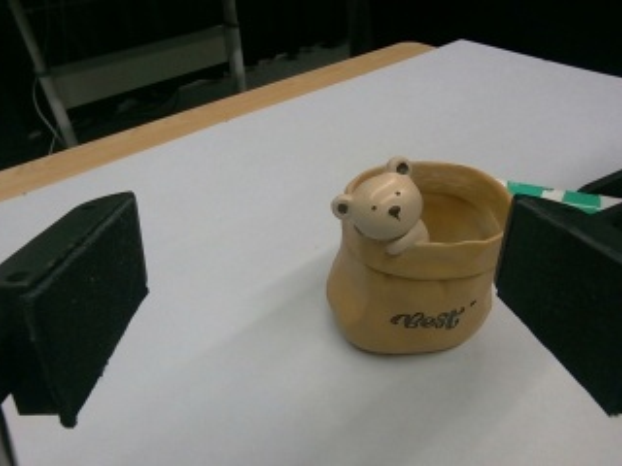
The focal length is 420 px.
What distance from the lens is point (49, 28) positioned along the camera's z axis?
158.6cm

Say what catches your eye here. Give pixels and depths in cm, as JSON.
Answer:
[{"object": "bear pot", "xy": [413, 257], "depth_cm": 17.8}]

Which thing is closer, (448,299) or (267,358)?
(448,299)

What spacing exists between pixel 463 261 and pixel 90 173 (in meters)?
0.330

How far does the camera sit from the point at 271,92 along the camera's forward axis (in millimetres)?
543

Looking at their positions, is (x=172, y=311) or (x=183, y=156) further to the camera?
(x=183, y=156)

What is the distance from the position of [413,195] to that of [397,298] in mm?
52

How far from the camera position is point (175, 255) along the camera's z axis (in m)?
0.287

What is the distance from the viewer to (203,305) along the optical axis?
0.827 ft

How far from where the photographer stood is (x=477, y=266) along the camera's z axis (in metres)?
0.183

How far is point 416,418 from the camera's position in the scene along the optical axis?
7.82 inches

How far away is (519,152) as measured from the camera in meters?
0.382

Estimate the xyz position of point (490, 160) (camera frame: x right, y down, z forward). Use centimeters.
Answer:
(15.5, -6.3, 37.2)

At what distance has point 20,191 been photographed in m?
0.383

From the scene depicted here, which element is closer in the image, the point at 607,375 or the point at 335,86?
the point at 607,375

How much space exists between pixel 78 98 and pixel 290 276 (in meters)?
1.595

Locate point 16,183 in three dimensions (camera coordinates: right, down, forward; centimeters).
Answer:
(-28.7, -4.8, 39.5)

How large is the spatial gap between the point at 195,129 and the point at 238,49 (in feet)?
4.710
